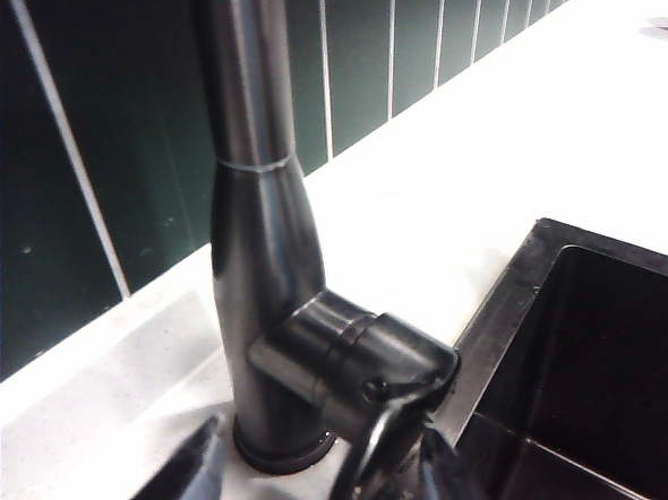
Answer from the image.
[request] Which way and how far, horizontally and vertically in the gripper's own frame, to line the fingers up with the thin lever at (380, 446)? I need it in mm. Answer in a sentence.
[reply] The sideways and vertical offset from the gripper's axis to the thin lever at (380, 446) is 11 mm right and 45 mm down.
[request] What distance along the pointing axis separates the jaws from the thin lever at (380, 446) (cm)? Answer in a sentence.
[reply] Measured along the approach axis, the fingertips are short of the thin lever at (380, 446) by 3 cm.
